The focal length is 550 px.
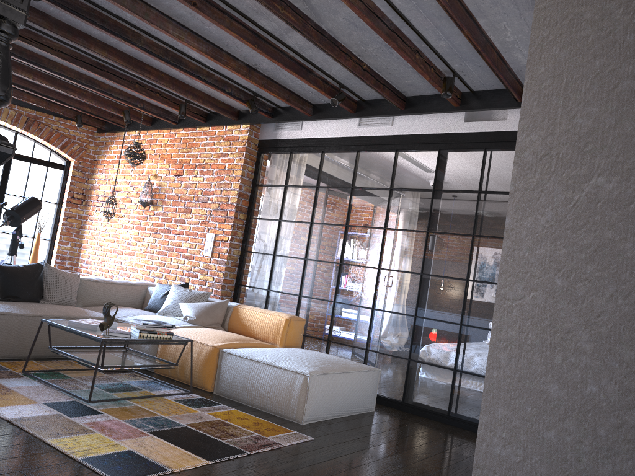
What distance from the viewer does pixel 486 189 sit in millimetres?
4600

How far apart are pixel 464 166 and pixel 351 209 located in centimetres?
116

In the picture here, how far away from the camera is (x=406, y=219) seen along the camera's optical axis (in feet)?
16.4

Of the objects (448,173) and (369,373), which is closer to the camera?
(369,373)

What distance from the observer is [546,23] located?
2.14 ft

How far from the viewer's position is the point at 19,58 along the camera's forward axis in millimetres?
5182

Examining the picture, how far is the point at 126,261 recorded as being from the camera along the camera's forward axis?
22.9 feet

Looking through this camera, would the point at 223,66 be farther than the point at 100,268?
No

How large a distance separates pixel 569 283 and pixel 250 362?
12.0 feet

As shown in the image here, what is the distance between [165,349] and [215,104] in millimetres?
2672

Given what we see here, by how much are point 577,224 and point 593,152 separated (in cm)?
8

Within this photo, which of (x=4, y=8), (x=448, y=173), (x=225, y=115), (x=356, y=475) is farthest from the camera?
(x=225, y=115)

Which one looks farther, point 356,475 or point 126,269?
point 126,269

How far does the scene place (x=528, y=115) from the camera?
0.65m

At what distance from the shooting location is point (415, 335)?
4.77 metres

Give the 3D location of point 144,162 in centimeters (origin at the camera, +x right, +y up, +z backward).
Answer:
(-210, 96, -666)

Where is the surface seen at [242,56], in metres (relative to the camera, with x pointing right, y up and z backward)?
(-0.62, 1.54, -4.58)

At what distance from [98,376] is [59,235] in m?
4.02

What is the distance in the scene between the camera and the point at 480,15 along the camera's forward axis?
3.35 meters

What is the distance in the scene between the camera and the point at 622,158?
1.91ft

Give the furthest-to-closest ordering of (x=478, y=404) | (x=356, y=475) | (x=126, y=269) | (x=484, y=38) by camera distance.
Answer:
1. (x=126, y=269)
2. (x=478, y=404)
3. (x=484, y=38)
4. (x=356, y=475)

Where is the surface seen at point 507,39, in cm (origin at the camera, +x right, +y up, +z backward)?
(124, 132, -359)

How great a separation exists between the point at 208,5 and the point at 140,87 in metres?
2.28
